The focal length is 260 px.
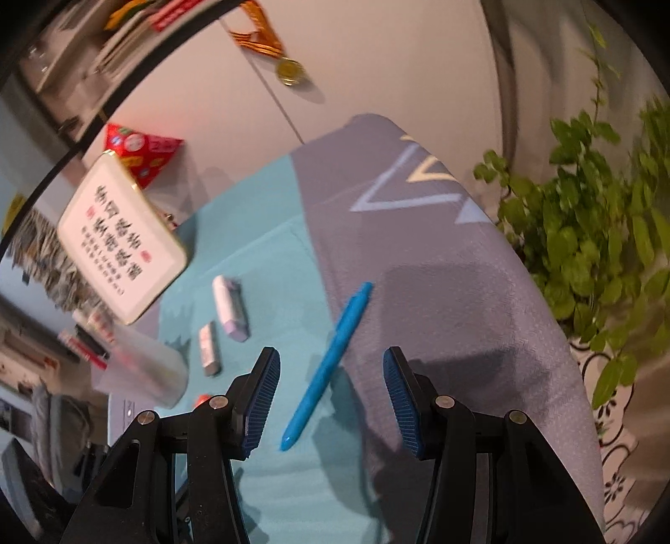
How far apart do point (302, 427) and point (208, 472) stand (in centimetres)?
12.9

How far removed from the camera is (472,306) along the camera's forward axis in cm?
15.8

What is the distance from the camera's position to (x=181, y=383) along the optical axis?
0.735 ft

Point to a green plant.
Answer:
(586, 234)

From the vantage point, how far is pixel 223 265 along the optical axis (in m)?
0.296

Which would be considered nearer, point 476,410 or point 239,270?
point 476,410

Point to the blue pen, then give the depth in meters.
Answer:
[331, 364], 0.175 meters

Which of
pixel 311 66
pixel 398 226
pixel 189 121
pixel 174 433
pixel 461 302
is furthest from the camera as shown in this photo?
pixel 189 121

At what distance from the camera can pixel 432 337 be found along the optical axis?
16.1 cm

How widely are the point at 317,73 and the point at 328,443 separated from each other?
594mm

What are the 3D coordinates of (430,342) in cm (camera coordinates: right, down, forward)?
(6.5, 3.7, 16.0)

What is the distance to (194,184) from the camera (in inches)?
22.09

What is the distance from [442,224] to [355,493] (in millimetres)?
213

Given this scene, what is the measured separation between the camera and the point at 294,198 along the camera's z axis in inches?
11.91

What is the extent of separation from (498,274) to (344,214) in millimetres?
155

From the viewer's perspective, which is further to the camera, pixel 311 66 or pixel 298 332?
pixel 311 66

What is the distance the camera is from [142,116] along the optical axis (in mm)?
365

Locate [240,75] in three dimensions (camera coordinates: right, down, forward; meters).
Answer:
(-0.187, -0.429, 0.370)

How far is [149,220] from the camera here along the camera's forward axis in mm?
292
